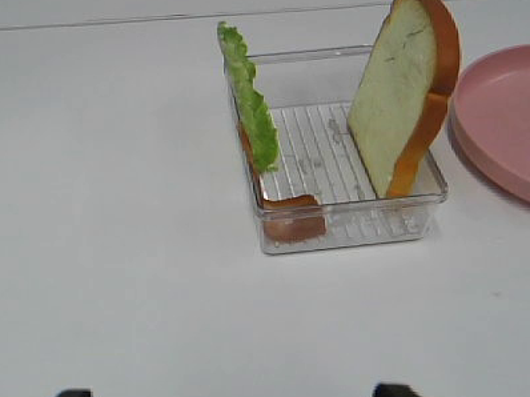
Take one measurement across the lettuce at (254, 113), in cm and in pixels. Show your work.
Physical size ≈ 11.4 cm
Edges: (231, 27), (270, 170)
Size in the image = sqrt((270 - 231)^2 + (170 - 27)^2) = 148 px
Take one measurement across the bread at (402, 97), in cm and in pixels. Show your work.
Physical size ≈ 13.8 cm
Edges: (371, 182), (439, 0)
Size in the image = sqrt((439 - 371)^2 + (182 - 0)^2) = 194 px
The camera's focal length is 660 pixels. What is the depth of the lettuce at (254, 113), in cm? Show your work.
Depth = focal length * physical size / size in the image = 660 * 11.4 / 148 = 50.8 cm
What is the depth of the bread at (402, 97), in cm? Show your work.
Depth = focal length * physical size / size in the image = 660 * 13.8 / 194 = 46.9 cm
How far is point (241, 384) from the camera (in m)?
0.407
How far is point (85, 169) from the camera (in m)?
0.539
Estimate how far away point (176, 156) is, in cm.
54.9
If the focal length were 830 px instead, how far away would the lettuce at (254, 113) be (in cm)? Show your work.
Depth = focal length * physical size / size in the image = 830 * 11.4 / 148 = 63.9 cm
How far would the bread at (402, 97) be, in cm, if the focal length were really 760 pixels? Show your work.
Depth = focal length * physical size / size in the image = 760 * 13.8 / 194 = 54.1 cm
